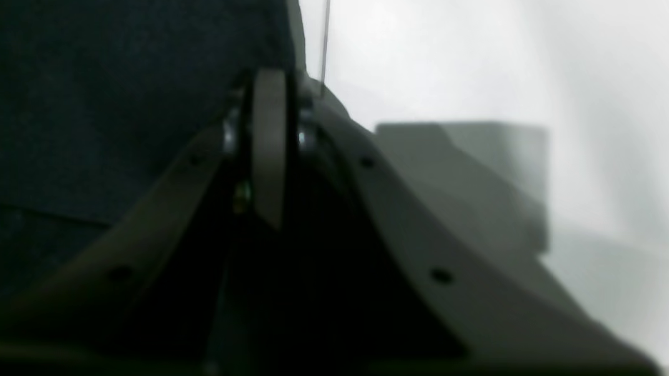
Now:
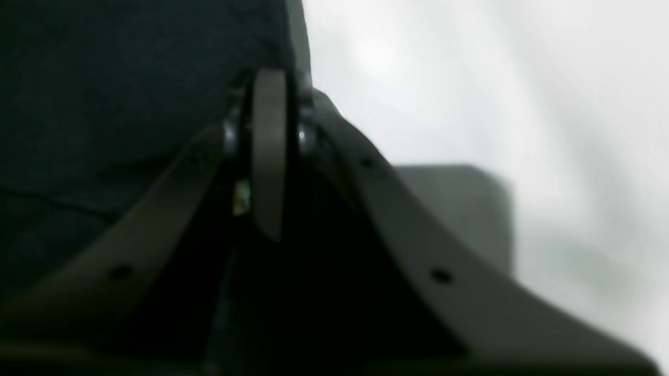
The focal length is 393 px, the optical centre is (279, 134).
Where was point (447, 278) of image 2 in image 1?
on the gripper
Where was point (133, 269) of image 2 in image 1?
on the gripper
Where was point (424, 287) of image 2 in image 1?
on the gripper
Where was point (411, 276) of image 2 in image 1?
on the gripper
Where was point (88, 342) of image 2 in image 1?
on the gripper
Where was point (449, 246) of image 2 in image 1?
on the gripper
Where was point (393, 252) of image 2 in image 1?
on the gripper
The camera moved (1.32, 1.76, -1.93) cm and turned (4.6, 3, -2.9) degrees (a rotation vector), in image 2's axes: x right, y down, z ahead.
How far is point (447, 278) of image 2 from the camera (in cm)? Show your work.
Match in image 1: it moves with the camera, so can't triangulate
Estimated depth ≈ 5.8 cm
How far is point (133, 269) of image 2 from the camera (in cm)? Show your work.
Match in image 1: it moves with the camera, so can't triangulate
Estimated depth ≈ 5.9 cm
